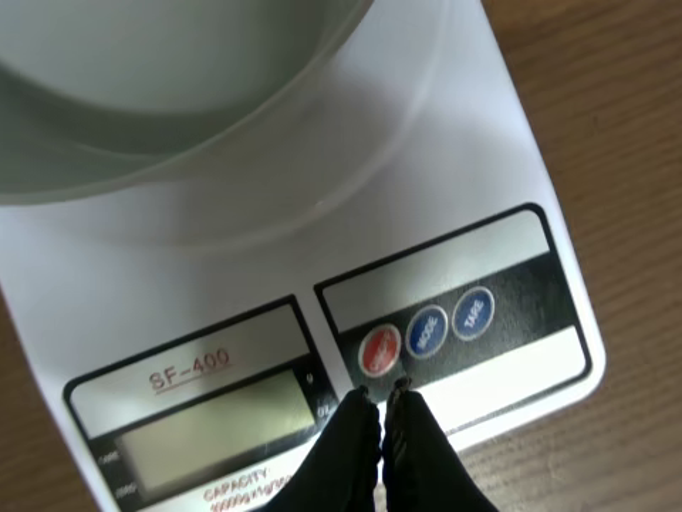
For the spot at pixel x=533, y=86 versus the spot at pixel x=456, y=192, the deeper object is the spot at pixel x=533, y=86.
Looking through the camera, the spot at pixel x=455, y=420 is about 133 mm away.
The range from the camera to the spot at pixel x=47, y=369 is 132 mm.
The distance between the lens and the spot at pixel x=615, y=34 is 147 mm.
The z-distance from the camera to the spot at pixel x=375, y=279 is 129 mm.
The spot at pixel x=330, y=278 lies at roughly 129 mm from the camera.
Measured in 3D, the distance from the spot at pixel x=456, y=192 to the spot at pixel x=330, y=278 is 43 mm.
